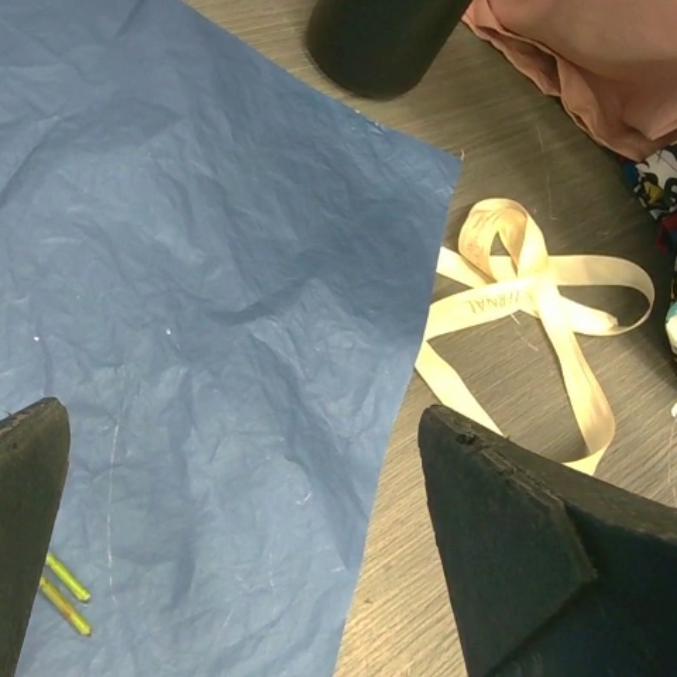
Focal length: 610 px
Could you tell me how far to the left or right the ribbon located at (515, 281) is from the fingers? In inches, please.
Estimate: 7.1 in to the right.

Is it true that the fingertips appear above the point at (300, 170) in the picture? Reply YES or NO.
NO.

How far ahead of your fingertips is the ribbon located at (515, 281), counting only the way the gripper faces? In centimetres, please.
Approximately 21.3 cm.

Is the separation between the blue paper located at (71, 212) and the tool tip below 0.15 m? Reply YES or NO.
NO.

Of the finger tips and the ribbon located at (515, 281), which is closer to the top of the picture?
The ribbon located at (515, 281) is closer to the top edge than the finger tips.

